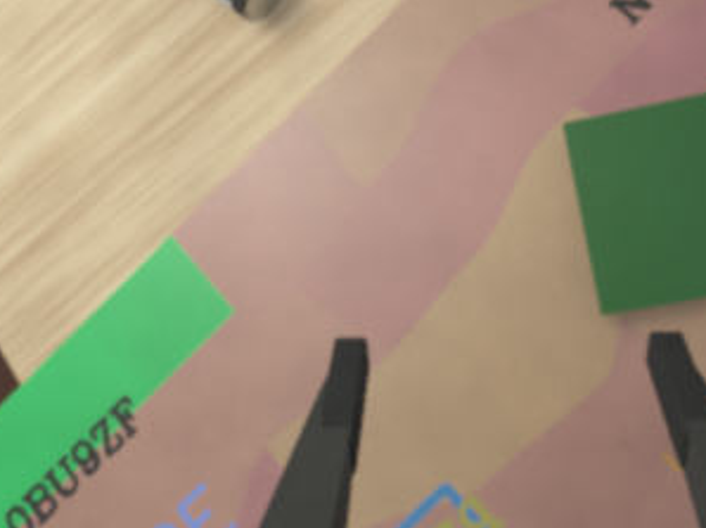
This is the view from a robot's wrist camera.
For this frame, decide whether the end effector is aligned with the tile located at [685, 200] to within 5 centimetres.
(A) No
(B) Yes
A
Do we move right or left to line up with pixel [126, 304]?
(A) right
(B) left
B
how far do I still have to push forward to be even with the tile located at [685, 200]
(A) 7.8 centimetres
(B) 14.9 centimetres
A
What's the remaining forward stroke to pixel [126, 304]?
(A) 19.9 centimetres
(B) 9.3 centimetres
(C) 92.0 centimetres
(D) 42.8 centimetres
B
